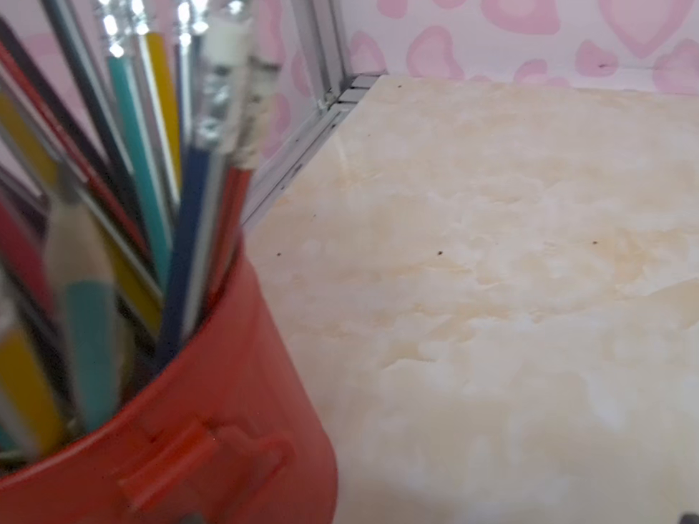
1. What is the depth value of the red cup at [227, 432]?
Approximately 11.9 cm
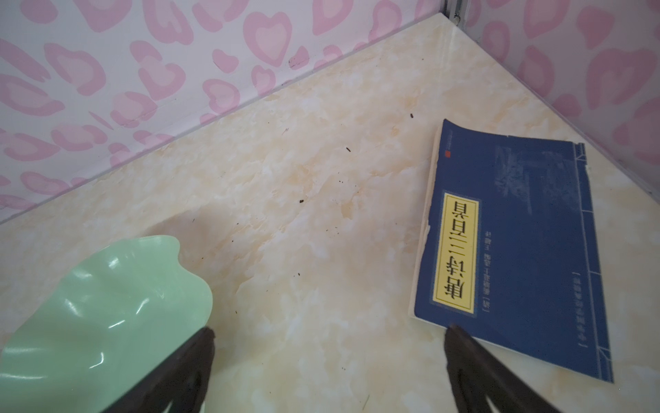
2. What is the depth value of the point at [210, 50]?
Approximately 34.9 cm
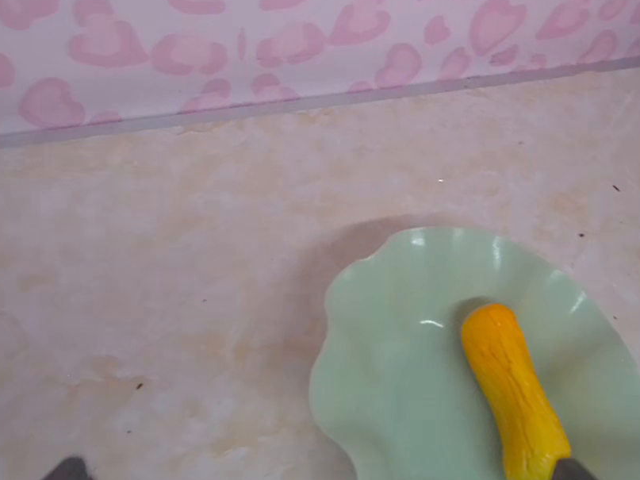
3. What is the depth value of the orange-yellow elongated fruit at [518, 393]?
Approximately 36.6 cm
